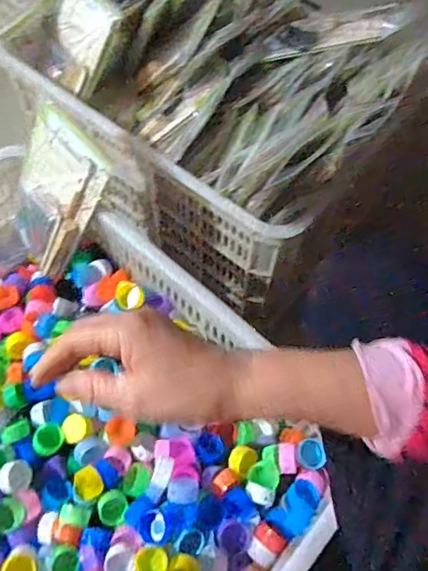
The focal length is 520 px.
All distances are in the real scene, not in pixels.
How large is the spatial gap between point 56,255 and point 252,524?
406 mm

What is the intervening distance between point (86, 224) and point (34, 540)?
360 mm

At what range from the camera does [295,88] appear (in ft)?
2.248

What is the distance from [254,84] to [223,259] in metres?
0.263

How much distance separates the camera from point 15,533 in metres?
0.553

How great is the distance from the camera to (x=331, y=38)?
73.3cm

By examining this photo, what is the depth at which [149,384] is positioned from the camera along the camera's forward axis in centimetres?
31.0

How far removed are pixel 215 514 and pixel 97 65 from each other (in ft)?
2.098

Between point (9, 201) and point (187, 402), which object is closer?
point (187, 402)

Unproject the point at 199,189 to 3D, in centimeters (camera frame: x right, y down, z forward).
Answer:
(-1.9, -12.7, 67.1)

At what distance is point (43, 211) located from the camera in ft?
2.222

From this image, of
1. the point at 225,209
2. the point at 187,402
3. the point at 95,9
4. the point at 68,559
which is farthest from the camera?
the point at 95,9

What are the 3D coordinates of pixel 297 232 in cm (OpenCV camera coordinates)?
(10.1, -6.6, 63.5)

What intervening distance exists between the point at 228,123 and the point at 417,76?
0.254 m

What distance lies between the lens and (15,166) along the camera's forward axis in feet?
2.362

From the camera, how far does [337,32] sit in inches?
28.90

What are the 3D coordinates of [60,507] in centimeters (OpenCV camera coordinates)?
(-16.8, 24.0, 57.5)

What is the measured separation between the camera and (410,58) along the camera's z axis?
2.188 ft

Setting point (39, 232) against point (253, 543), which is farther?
point (39, 232)

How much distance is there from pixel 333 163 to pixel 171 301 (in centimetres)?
25.6

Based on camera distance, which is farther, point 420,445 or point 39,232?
point 39,232

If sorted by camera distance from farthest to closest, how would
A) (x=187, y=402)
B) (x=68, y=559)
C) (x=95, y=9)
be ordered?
1. (x=95, y=9)
2. (x=68, y=559)
3. (x=187, y=402)

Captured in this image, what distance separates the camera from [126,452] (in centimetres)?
60.5
